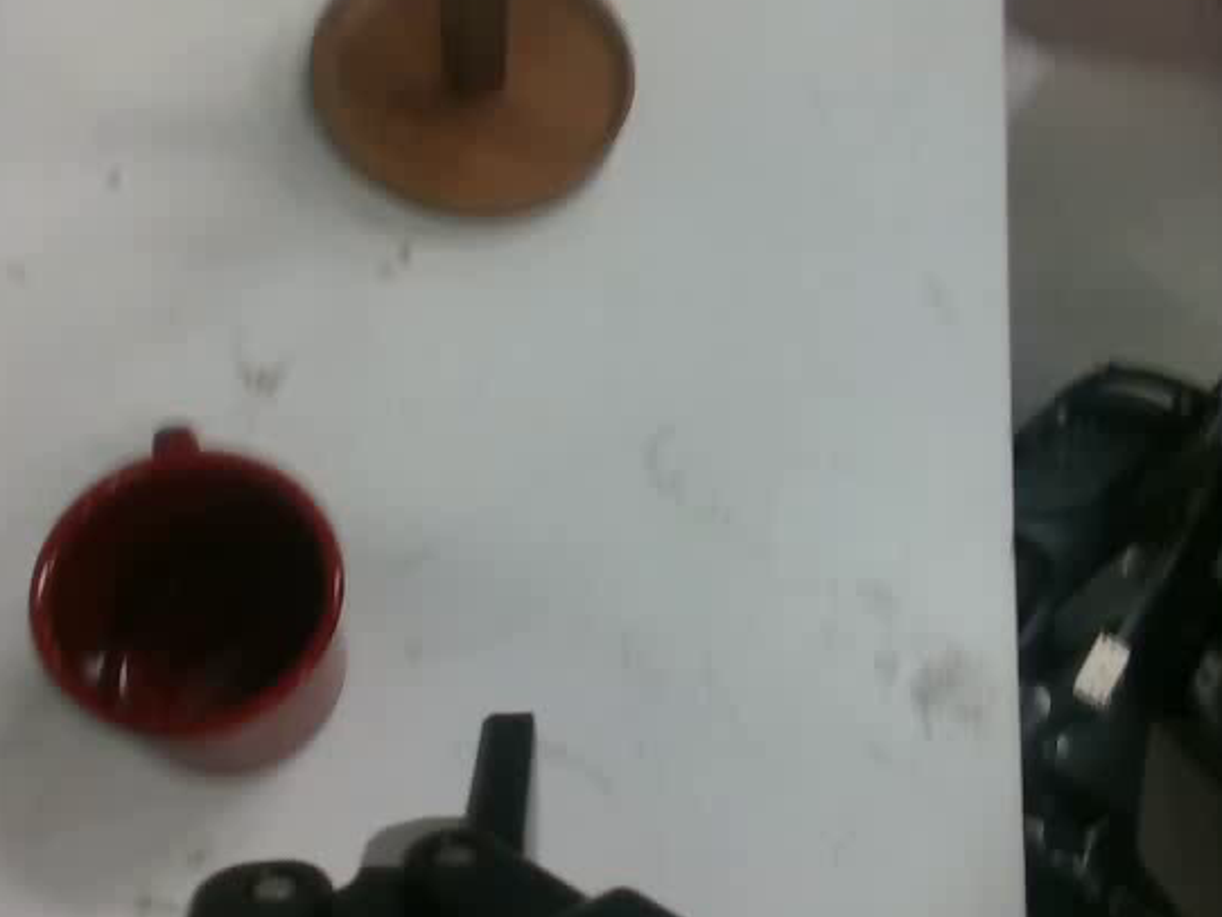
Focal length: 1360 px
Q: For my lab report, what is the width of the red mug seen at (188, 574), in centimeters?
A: 10.9 cm
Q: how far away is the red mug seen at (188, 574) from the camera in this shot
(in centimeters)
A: 52.7 cm
